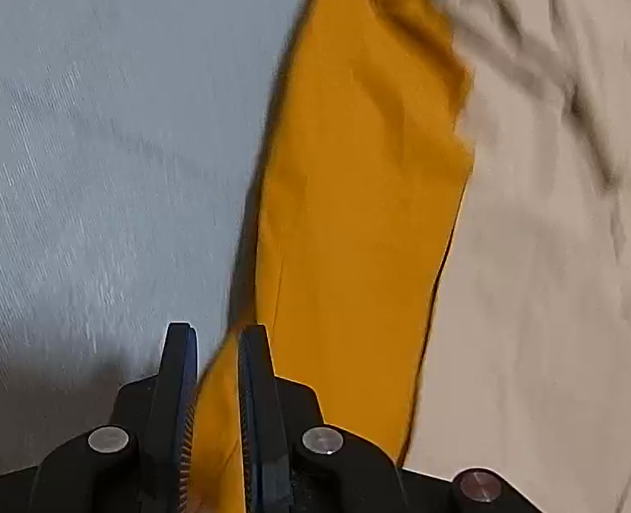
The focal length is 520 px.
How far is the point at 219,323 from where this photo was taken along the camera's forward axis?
19.0 cm

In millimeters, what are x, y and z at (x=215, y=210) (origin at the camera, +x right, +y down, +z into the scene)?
(-39, -18, 198)

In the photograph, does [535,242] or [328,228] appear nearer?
[328,228]

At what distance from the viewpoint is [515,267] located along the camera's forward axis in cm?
25.7

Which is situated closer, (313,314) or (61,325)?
(61,325)

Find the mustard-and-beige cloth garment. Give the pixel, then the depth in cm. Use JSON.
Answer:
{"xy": [545, 240], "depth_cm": 28.4}

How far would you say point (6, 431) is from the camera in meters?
0.145

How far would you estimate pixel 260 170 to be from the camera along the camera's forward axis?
21.1 cm

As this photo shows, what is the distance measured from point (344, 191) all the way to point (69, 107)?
0.381 ft

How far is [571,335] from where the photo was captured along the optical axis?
0.900 ft

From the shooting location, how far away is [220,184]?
0.658ft

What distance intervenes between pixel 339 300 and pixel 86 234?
0.099 m

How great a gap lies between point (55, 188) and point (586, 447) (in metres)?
0.319

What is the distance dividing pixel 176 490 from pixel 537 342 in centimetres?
23.6

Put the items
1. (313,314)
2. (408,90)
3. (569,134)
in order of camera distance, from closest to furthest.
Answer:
1. (313,314)
2. (408,90)
3. (569,134)

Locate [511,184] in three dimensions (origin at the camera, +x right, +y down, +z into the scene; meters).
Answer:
(0.114, -0.039, 0.281)

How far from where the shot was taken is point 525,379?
252 millimetres

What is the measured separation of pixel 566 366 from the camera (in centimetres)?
26.8
